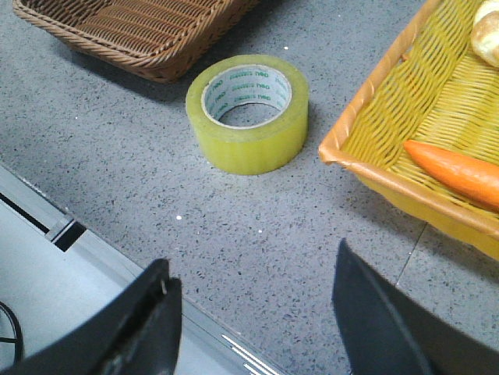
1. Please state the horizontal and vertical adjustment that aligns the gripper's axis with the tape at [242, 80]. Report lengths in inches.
Left 0.4 inches, up 1.1 inches
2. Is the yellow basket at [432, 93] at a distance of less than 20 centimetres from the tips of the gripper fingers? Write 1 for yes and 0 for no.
0
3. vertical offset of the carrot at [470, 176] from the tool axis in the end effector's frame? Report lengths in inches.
Down 1.0 inches
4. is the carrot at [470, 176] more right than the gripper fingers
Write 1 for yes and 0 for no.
1
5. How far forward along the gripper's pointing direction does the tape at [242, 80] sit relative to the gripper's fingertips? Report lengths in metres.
0.292 metres
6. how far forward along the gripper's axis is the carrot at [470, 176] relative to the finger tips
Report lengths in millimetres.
168 millimetres
